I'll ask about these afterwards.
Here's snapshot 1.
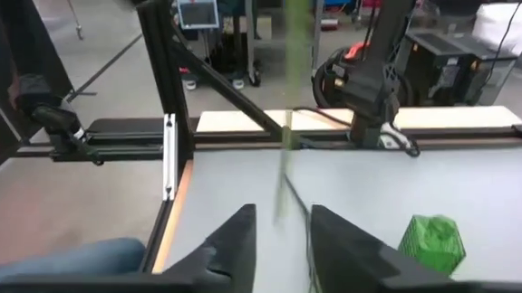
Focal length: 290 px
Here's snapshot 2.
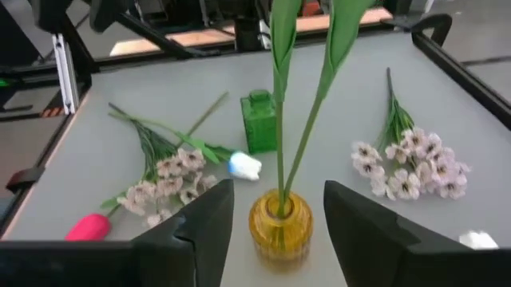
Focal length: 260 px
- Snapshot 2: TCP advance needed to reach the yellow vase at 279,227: 8 centimeters
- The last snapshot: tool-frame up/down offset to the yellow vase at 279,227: down 9 centimeters
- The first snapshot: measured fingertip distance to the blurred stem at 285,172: 43 centimeters
